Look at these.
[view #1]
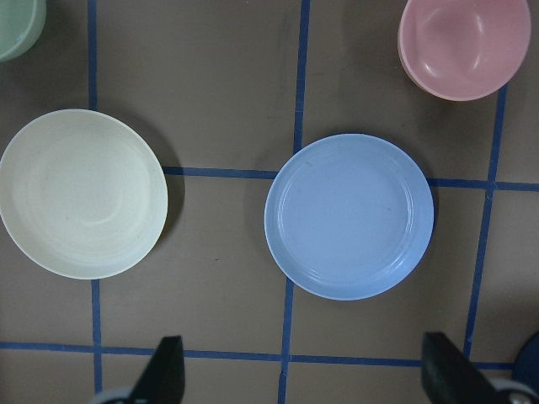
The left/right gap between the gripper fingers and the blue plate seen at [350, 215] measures 8.4 centimeters to the right.
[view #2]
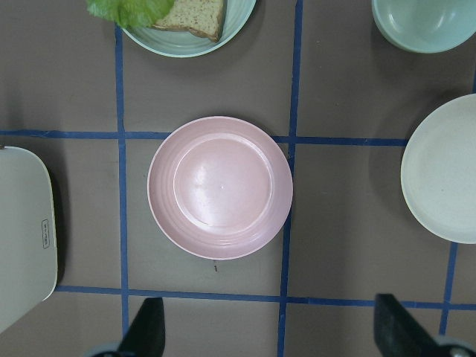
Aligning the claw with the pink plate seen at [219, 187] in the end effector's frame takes 4.5 centimeters to the left and 0.9 centimeters up.
